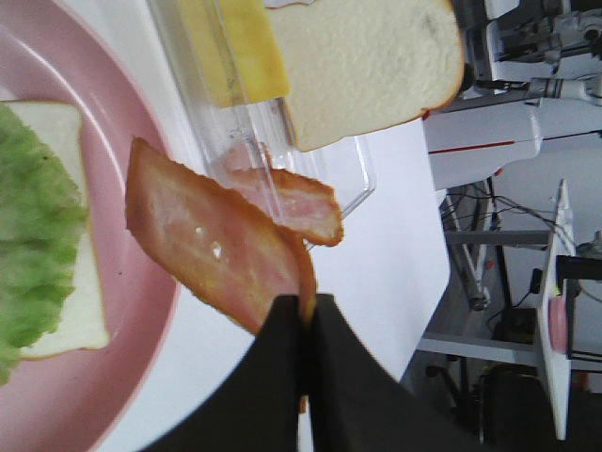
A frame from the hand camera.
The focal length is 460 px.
Q1. Out of the spot at column 350, row 31 and the spot at column 584, row 340, which is closer in?
[1] the spot at column 584, row 340
[2] the spot at column 350, row 31
A1. 2

Q2. Need depth of the spot at column 587, row 176 from the camera.
[1] 175 centimeters
[2] 297 centimeters
A2. 2

Q3. The spot at column 287, row 307 to the spot at column 584, row 340, how far?
[1] 335 centimeters
[2] 735 centimeters
[3] 153 centimeters
A3. 1

Q4. So how far away from us is the spot at column 287, row 307 in this picture?
[1] 11 centimeters
[2] 3 centimeters
[3] 5 centimeters
A4. 1

Q5. What distance separates the spot at column 286, row 20 from the camera?
[1] 33 centimeters
[2] 23 centimeters
[3] 48 centimeters
[4] 69 centimeters
A5. 1

